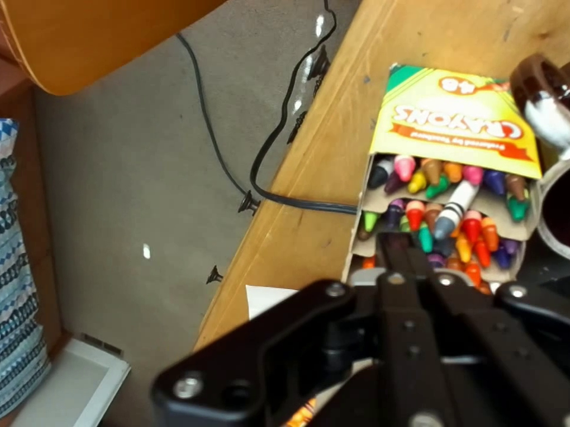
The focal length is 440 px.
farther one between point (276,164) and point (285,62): Point (276,164)
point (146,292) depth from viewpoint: 2.22m
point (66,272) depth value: 2.32m
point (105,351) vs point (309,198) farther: Point (105,351)
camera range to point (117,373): 3.07m
